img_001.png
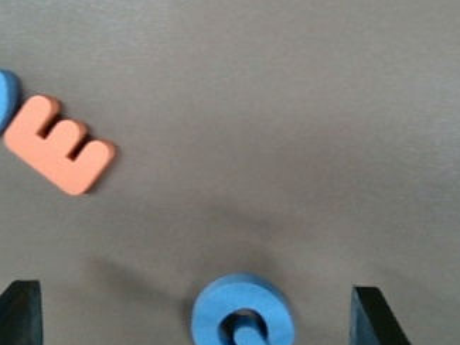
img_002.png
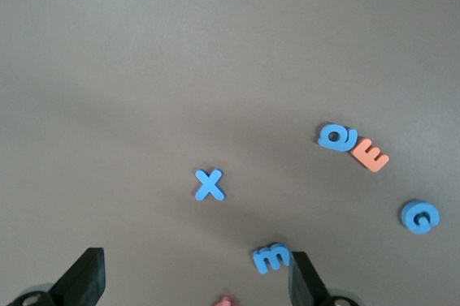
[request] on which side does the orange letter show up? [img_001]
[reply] left
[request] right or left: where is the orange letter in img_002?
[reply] right
